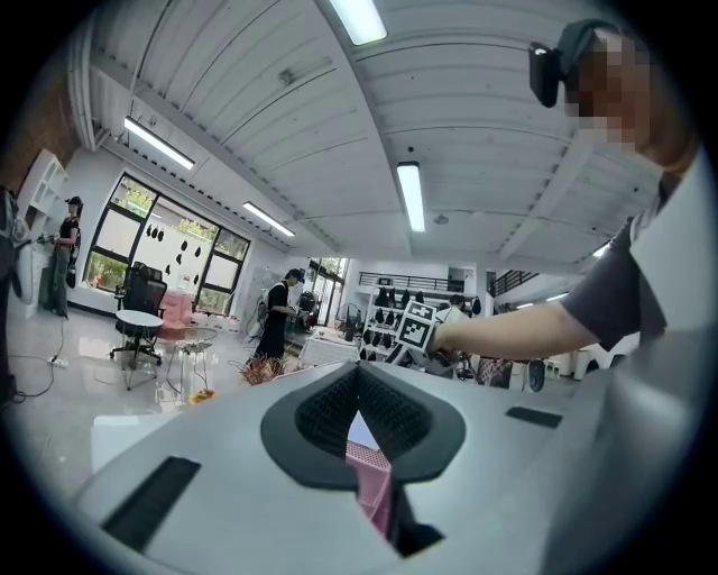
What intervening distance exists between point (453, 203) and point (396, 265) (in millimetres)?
4132

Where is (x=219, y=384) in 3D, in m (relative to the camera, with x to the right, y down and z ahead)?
(-1.717, 1.246, 1.549)

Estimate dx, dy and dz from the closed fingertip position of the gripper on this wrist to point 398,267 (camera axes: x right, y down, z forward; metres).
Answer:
(1.502, -0.655, 6.093)

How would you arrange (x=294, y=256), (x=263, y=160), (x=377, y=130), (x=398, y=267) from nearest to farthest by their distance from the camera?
(x=377, y=130), (x=263, y=160), (x=294, y=256), (x=398, y=267)

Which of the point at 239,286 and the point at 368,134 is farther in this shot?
the point at 239,286

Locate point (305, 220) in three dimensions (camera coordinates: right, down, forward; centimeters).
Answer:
(-104.5, -125.4, 315.4)

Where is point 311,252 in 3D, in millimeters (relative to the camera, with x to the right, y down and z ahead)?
(-1332, -899, 4633)

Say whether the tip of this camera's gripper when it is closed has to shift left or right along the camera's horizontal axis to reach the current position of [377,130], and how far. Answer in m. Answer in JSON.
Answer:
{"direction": "right", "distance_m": 0.146}

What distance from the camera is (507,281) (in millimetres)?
5874

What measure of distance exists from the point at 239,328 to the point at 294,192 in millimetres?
3324

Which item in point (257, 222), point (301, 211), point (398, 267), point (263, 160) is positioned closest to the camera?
point (263, 160)

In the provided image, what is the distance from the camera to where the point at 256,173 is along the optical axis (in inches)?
80.73

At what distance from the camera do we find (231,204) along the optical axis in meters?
3.045

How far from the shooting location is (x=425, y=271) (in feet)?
23.391

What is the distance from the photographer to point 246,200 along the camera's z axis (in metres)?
2.834

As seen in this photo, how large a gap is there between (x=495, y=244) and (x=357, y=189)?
9.035ft

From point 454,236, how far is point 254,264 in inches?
191.22

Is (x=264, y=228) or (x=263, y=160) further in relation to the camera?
(x=264, y=228)

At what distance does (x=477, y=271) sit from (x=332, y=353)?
3.175 metres

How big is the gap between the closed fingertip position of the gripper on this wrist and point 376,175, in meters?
2.272

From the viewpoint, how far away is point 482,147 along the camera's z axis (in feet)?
3.721

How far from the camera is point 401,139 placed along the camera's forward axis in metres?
1.333

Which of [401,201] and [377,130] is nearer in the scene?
[377,130]

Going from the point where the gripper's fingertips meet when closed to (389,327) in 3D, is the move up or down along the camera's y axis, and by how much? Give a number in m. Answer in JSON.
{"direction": "down", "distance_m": 0.740}

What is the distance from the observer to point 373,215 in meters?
2.764

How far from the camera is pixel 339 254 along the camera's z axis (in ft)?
14.385

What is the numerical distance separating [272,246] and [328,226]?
221.9 centimetres
